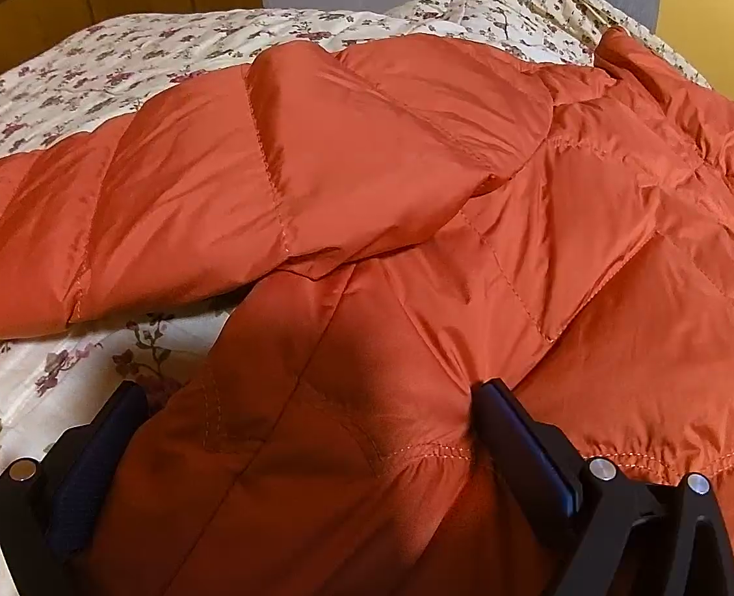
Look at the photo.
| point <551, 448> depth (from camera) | 7.6 cm |
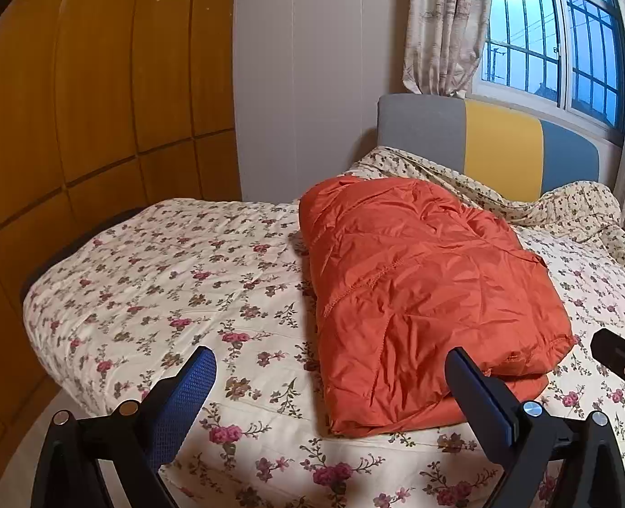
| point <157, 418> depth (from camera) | 6.3 cm |
